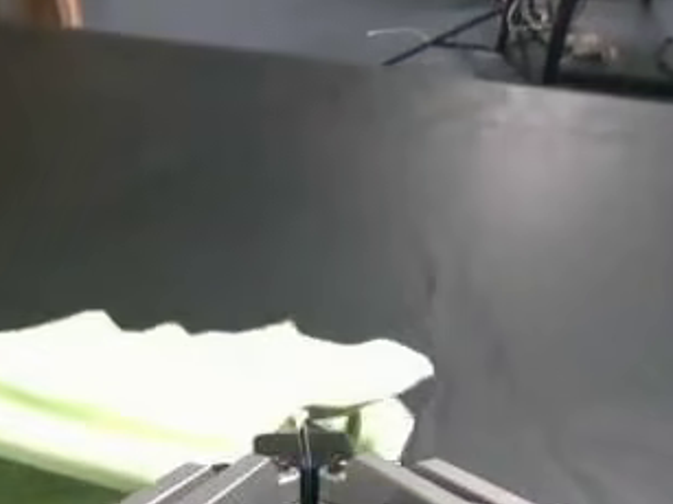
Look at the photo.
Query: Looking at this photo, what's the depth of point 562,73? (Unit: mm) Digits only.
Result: 2393
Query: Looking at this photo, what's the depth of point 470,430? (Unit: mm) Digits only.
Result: 308
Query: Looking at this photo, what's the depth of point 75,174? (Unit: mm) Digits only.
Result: 437
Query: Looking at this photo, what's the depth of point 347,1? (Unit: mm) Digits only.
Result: 3022
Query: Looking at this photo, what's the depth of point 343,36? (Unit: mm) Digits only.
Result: 2731
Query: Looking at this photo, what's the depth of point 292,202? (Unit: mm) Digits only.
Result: 426
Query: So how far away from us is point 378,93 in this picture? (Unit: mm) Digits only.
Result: 538
